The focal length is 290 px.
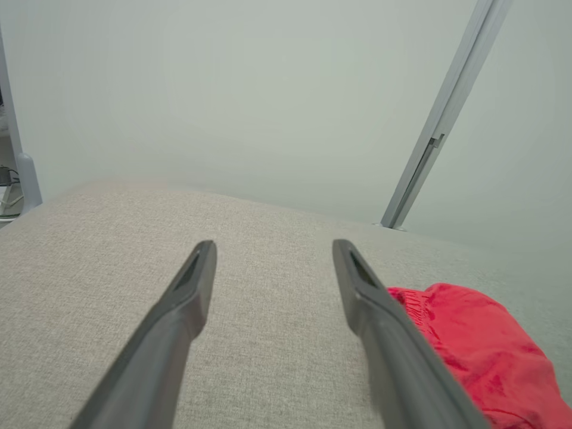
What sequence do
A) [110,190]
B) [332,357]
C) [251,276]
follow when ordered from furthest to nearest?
[110,190], [251,276], [332,357]

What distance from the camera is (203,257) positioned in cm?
9.4

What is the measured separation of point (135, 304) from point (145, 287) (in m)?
0.021

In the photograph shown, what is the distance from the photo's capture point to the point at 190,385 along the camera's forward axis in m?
0.203

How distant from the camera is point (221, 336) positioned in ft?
0.787

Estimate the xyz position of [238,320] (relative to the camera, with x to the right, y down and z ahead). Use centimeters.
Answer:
(-4.2, 9.3, 25.6)

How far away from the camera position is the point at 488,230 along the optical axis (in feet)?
2.585

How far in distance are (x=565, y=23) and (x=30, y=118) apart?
112.0cm

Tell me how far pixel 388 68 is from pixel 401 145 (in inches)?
6.69

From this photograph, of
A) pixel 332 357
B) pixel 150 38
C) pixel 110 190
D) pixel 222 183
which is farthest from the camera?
pixel 222 183

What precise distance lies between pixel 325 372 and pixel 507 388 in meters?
0.125

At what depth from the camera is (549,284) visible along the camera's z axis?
1.419ft

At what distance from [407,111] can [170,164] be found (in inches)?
21.48

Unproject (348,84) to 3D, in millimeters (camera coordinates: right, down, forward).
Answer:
(129, -268, 598)

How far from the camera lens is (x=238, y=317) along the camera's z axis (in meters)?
0.259

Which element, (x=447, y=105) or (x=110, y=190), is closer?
(x=110, y=190)

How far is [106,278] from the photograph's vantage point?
0.271 m

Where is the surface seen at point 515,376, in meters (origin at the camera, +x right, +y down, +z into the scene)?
(0.160, 0.113, 0.203)

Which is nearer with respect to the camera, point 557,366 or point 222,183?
point 557,366

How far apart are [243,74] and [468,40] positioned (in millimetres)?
456

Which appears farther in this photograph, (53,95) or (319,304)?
(53,95)

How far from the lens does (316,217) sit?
467 millimetres

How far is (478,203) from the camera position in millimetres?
749
